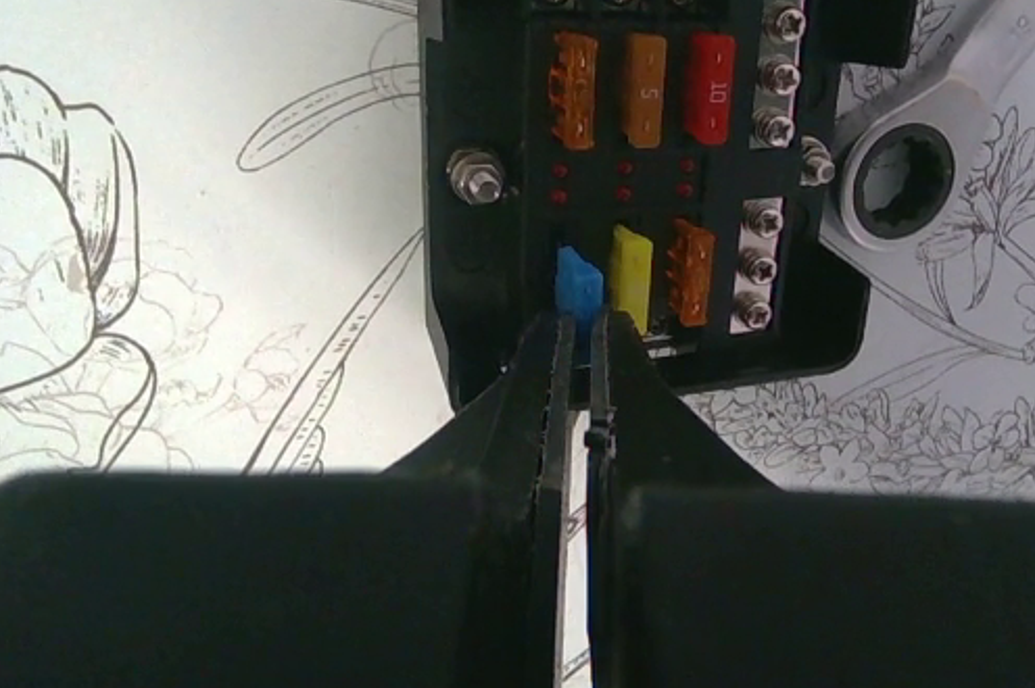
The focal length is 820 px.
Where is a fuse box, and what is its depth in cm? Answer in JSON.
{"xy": [633, 96], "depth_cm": 14.0}
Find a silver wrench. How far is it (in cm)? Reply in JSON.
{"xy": [929, 124], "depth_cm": 18.9}
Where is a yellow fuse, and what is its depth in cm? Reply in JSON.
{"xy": [633, 249], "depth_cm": 15.0}
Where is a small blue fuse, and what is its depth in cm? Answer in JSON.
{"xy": [576, 278], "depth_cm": 14.6}
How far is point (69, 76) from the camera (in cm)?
14.0
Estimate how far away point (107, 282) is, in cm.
15.3
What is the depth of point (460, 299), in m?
0.155
